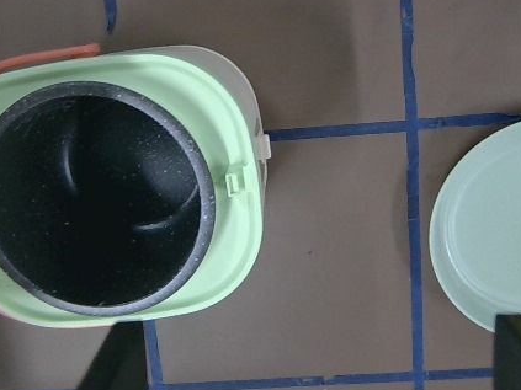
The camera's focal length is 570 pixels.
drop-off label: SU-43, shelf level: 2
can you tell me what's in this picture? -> it's a view of a pale green container with a dark speckled pot inside and a pale round plate or lid, on a brown surface marked with blue tape lines.
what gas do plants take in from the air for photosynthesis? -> they take in carbon dioxide.
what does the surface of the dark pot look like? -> it's dark with tiny light speckles all over.
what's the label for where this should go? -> it should go to SU-43.
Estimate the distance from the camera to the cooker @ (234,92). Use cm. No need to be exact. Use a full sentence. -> The camera sees the cooker @ (234,92) at a depth of 35 centimetres.
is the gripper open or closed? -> it looks open, with the dark tips far apart at the bottom corners.
